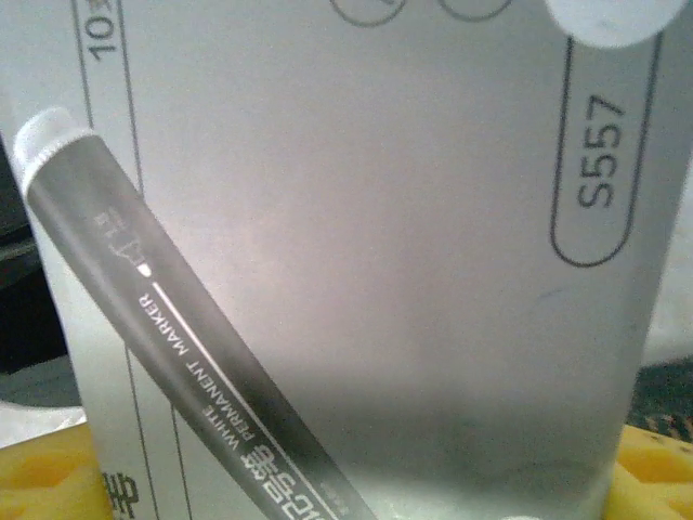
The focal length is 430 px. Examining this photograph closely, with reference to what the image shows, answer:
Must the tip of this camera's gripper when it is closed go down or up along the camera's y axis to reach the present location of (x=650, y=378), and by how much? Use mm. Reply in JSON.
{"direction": "down", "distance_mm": 20}

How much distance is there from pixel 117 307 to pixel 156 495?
29 millimetres

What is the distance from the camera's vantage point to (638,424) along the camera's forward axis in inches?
7.98

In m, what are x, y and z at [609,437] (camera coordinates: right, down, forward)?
(0.033, 0.022, 0.053)

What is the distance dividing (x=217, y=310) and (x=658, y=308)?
9.85 inches

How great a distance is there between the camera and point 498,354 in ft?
0.164

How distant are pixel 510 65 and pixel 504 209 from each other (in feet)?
0.048

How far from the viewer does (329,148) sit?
0.046m

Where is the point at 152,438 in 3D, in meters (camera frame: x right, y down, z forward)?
(-0.027, 0.024, 0.059)

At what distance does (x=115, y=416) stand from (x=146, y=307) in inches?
0.73

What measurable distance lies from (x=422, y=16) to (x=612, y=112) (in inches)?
0.86

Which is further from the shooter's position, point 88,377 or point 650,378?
point 650,378

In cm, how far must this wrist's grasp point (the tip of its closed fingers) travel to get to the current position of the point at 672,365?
19.5

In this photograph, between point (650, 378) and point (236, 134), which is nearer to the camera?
point (236, 134)

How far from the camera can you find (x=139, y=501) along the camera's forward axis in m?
0.062

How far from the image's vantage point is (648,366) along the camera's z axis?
0.691ft

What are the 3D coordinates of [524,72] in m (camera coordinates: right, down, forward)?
(0.018, -0.020, 0.043)

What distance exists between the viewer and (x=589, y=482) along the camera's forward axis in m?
0.055

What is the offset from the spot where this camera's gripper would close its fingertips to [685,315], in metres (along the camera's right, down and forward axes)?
(0.176, -0.009, 0.126)

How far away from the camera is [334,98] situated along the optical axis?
4.5 centimetres

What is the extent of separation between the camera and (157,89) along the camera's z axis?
0.150 ft

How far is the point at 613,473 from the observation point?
0.202 feet

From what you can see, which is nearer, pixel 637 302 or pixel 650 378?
pixel 637 302

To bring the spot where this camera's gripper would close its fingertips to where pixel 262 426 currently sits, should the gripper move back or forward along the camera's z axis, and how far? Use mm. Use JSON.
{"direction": "back", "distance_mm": 38}
